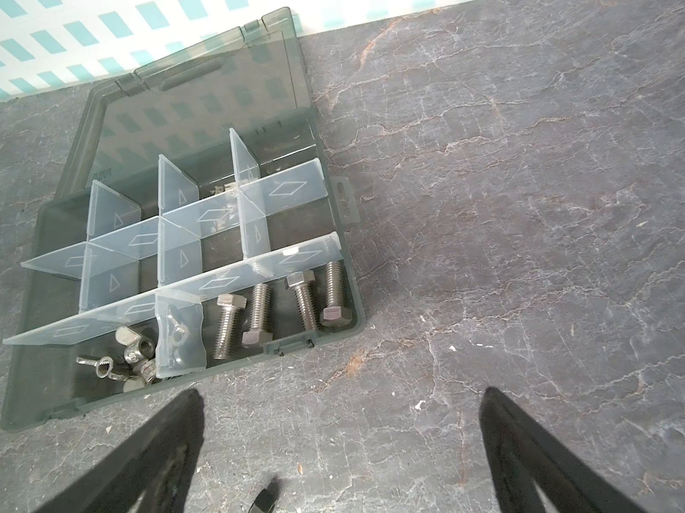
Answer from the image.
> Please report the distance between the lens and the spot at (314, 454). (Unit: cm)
22.5 centimeters.
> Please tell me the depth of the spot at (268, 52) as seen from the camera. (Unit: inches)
14.3 inches.
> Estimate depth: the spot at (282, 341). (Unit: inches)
8.1 inches.
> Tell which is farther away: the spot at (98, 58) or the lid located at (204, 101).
The spot at (98, 58).
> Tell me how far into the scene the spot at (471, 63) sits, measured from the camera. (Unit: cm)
30.2 centimeters.
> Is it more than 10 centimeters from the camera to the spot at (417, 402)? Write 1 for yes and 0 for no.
1
